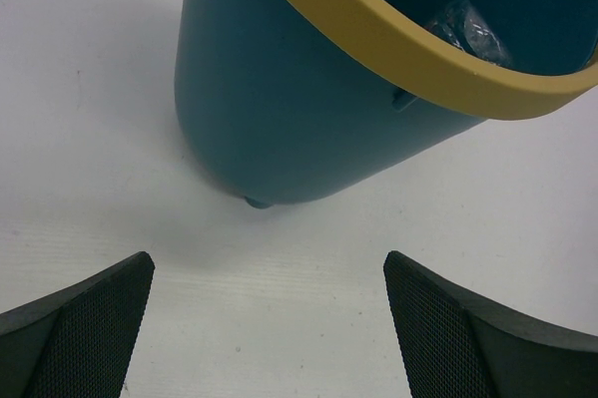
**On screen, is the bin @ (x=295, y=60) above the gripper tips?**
yes

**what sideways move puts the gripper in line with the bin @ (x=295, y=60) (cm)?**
1.3 centimeters to the right

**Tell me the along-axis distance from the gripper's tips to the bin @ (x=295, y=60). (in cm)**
8.8 centimeters

